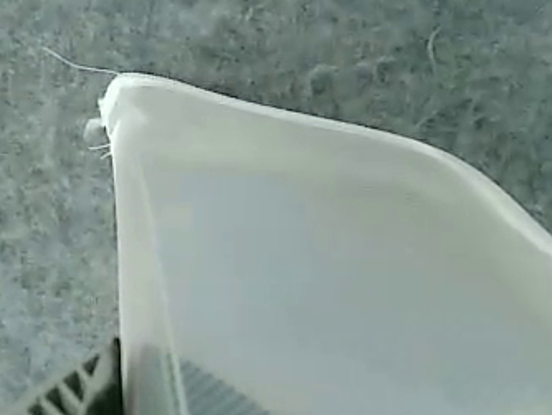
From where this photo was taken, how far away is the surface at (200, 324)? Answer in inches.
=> 9.4 inches
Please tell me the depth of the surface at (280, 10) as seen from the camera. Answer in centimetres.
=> 29.0 centimetres
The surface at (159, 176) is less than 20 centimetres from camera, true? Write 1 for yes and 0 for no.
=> 0
